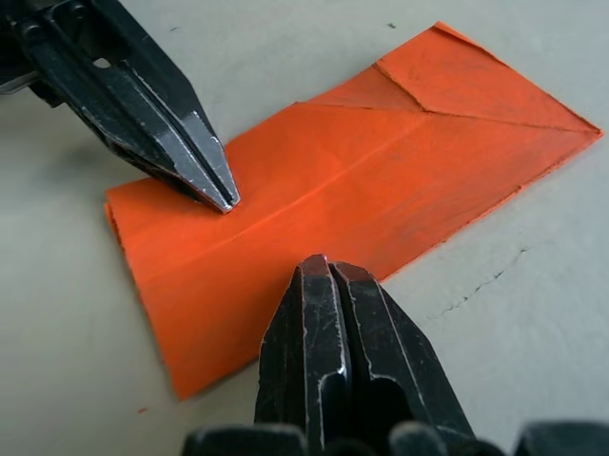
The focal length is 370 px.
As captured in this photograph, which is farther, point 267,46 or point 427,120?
point 267,46

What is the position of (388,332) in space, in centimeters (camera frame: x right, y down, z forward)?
(1.5, 1.9, 6.6)

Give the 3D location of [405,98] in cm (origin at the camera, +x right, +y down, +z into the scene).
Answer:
(3.6, -4.6, 13.2)

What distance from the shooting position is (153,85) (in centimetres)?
10.8

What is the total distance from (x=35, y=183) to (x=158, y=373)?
3.39 inches

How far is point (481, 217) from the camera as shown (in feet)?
0.36

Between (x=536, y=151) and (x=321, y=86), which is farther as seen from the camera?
(x=321, y=86)

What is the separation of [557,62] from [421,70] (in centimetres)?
5.0

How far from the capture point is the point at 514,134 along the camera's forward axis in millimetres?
120

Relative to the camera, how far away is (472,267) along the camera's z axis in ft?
0.34

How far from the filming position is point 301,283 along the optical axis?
76mm

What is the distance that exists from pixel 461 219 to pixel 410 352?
5.8 cm

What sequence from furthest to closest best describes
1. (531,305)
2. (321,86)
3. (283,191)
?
1. (321,86)
2. (283,191)
3. (531,305)

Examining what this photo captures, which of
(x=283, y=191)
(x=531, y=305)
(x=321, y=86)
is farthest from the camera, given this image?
(x=321, y=86)

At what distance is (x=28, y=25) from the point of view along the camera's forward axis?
10.2 cm

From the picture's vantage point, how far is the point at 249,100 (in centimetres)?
14.6

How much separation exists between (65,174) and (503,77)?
162 mm

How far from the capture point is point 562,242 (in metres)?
0.10

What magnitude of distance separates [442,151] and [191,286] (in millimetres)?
88

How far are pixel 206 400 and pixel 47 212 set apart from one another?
3.39 inches

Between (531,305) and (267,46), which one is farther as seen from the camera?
(267,46)

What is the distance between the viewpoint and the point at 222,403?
0.09 metres

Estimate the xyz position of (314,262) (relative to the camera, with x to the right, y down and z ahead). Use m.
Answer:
(0.002, 0.009, 0.089)
